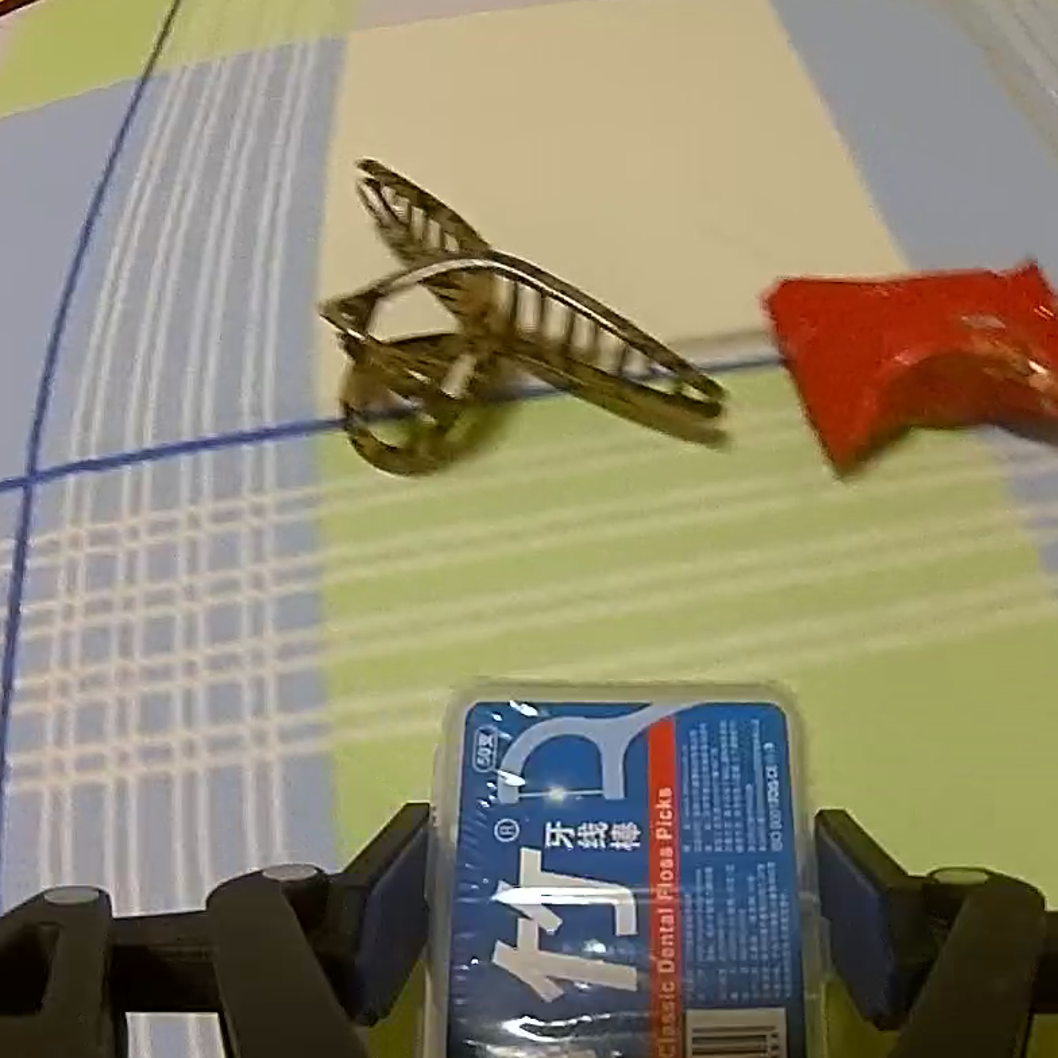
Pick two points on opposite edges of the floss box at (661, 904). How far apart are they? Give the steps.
Real size ≈ 4.9 cm
Endpoints: (436, 903), (802, 905)
Apparent size = √((802 - 436)² + (905 - 903)²) = 366 px
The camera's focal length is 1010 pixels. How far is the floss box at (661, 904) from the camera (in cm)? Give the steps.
Distance from the camera = focal length × real size / apparent size = 1010 × 4.9 / 366 = 13.5 cm
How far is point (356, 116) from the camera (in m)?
0.27
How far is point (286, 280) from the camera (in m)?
0.24
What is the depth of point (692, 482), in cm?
20.8
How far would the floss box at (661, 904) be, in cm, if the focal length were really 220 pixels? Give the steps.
Distance from the camera = focal length × real size / apparent size = 220 × 4.9 / 366 = 2.9 cm
